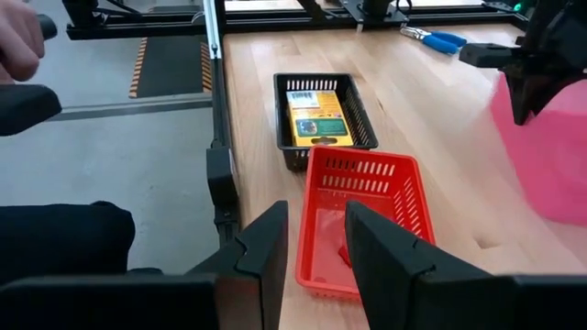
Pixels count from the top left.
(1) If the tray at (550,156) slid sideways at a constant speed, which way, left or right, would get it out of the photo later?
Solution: Left
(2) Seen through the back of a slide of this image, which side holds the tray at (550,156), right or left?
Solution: Left
